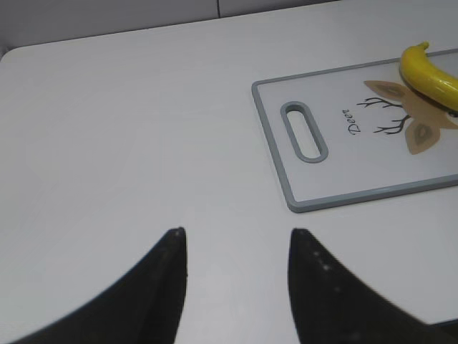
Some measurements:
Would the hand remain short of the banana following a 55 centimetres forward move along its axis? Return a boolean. false
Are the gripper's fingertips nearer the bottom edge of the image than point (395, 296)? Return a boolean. false
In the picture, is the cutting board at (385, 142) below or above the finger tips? above
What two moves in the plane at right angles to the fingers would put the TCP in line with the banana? 25.3 centimetres right, 0.8 centimetres up
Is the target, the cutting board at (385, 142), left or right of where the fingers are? right
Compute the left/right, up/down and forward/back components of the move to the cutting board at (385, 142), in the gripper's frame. 18.5 centimetres right, 5.8 centimetres down, 31.3 centimetres forward
